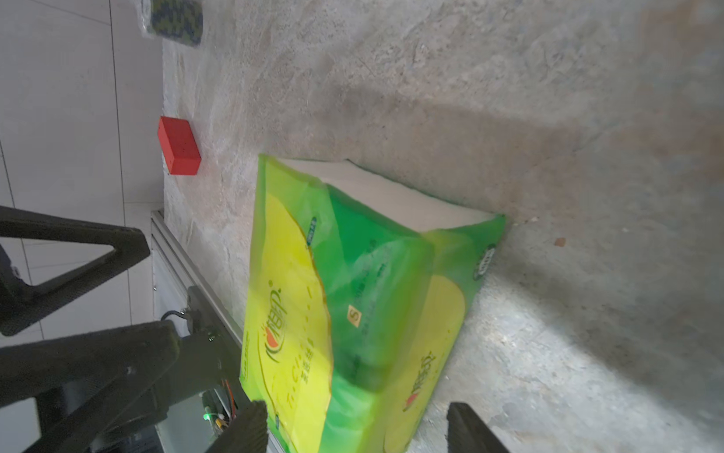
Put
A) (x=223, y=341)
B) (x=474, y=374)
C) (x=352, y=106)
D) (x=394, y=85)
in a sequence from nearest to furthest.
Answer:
(x=474, y=374), (x=394, y=85), (x=352, y=106), (x=223, y=341)

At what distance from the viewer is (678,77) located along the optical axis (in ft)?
0.311

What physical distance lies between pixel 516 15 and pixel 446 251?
0.312ft

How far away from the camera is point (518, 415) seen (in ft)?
0.429

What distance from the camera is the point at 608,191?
0.107m

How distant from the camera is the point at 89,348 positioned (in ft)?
0.362

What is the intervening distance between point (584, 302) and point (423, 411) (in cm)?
9.6

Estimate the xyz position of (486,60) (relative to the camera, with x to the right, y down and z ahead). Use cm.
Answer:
(5.3, -6.5, 13.2)

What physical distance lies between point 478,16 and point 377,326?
0.420ft

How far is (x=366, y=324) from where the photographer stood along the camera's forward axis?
100 mm

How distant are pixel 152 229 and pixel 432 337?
1.989 feet

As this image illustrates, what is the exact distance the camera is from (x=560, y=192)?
116 millimetres

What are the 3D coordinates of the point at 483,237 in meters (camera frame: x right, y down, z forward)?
(0.047, 0.005, 0.115)

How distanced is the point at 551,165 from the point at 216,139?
1.059 ft

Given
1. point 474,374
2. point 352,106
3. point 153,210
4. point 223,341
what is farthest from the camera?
point 153,210

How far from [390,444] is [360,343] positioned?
0.217 ft

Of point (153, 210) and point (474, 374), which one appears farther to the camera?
point (153, 210)

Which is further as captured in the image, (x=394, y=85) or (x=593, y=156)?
(x=394, y=85)

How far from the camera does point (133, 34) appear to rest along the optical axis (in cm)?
44.2

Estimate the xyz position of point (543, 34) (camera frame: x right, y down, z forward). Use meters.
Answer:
(0.068, -0.067, 0.117)

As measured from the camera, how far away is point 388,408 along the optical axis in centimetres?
11.3

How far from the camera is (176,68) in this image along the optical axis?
391 mm
